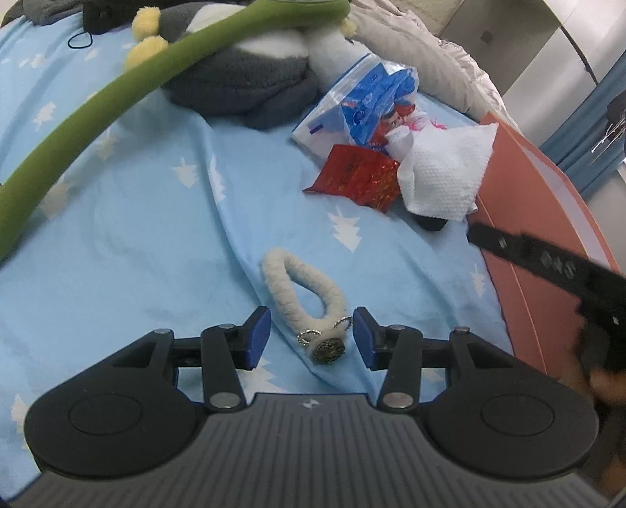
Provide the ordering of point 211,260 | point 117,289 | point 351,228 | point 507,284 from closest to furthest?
1. point 117,289
2. point 211,260
3. point 351,228
4. point 507,284

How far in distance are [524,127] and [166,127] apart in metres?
2.39

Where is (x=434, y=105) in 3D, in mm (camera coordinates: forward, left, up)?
(552, -265, 307)

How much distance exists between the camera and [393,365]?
7.5cm

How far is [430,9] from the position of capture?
1315mm

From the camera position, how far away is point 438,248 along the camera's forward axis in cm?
28.7

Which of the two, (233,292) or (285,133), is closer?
(233,292)

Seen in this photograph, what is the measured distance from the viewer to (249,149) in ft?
0.83

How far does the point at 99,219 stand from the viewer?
0.526 ft

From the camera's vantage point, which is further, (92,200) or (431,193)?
(431,193)

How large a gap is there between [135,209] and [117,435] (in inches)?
6.84

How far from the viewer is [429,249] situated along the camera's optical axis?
0.28 meters

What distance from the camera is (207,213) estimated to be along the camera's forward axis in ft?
0.66

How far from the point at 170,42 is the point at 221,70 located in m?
0.10

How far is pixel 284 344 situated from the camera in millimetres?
172

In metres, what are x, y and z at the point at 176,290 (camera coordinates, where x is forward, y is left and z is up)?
(0.164, 0.084, -0.028)

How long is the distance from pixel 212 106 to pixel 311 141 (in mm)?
102

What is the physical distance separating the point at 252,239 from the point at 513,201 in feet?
0.97

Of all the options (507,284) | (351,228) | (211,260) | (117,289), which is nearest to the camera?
(117,289)

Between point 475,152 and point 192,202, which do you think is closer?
point 192,202

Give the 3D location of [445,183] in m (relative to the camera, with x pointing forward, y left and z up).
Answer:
(0.258, -0.127, 0.059)

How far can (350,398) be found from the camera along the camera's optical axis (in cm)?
6.1

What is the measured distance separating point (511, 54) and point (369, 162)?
2.09m
